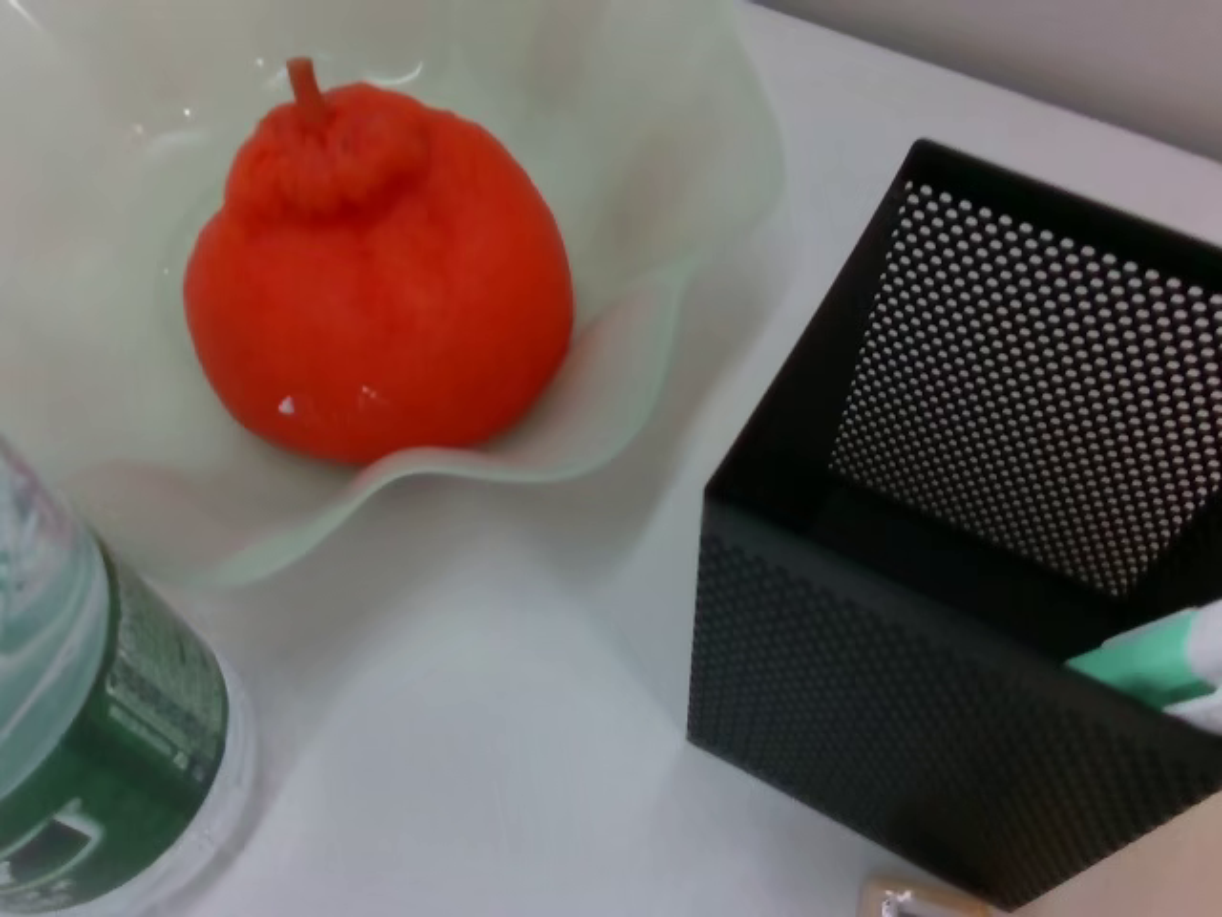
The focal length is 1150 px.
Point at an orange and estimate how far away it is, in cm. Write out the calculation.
Pixel: (373, 277)
Edge pixels: (215, 215), (561, 364)
Size in the image = √((561 − 215)² + (364 − 215)²) = 377 px
Physical size ≈ 8.0 cm
Distance from the camera = focal length × physical size / size in the image = 1150 × 8.0 / 377 = 24.4 cm
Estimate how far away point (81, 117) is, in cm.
30.6
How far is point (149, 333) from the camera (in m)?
0.29
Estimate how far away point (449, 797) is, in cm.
23.8
